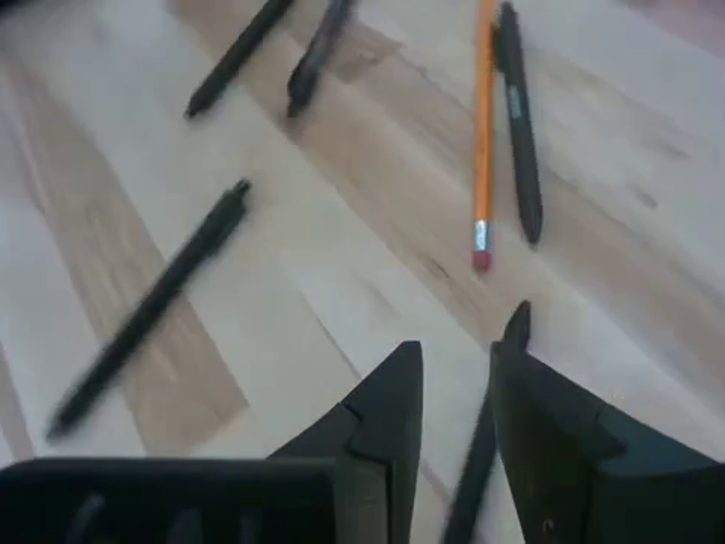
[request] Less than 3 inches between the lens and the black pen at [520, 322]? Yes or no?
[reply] no
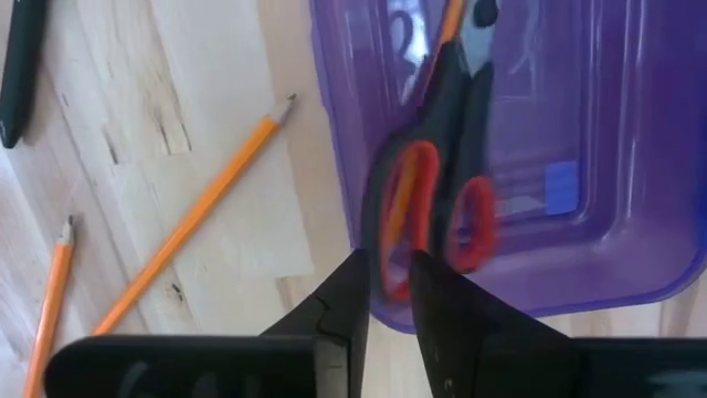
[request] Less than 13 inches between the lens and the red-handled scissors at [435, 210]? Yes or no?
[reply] yes
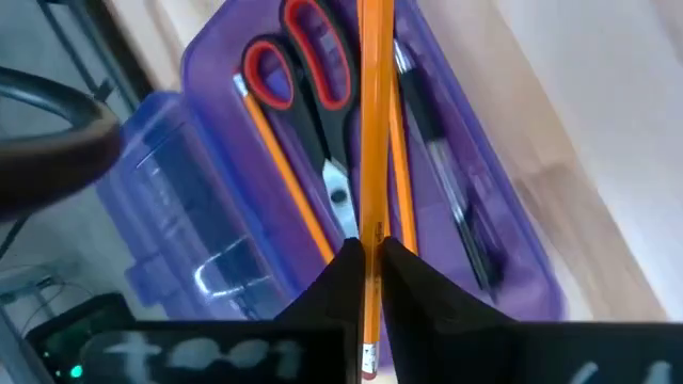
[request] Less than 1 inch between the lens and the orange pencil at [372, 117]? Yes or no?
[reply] no
